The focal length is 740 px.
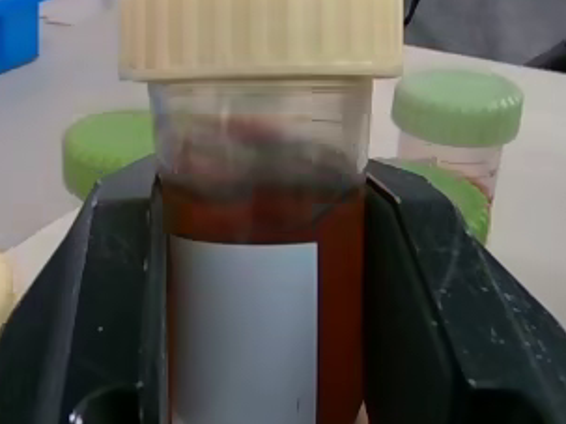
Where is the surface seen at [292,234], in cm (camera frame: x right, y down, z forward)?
(0.1, 0.2, 7.7)

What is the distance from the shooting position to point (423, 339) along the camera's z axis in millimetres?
68

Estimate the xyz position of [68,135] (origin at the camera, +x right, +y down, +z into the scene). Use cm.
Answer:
(-5.3, -1.9, 17.5)

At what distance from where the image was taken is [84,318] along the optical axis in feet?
0.203

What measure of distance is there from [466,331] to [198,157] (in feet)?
0.101

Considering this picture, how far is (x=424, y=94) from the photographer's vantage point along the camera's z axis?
0.211m

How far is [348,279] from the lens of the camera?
0.081 m

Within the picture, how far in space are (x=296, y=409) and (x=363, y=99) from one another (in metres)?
0.034

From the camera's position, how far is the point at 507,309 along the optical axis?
68mm

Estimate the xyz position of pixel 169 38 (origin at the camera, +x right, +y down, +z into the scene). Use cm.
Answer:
(-1.1, -1.7, 7.0)

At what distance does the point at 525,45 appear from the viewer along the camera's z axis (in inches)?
33.37

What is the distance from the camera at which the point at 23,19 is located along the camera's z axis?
1.692 ft

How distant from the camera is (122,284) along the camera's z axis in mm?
66

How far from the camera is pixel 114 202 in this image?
7.6cm

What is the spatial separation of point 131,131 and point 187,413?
0.108 m

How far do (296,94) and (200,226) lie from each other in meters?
0.018
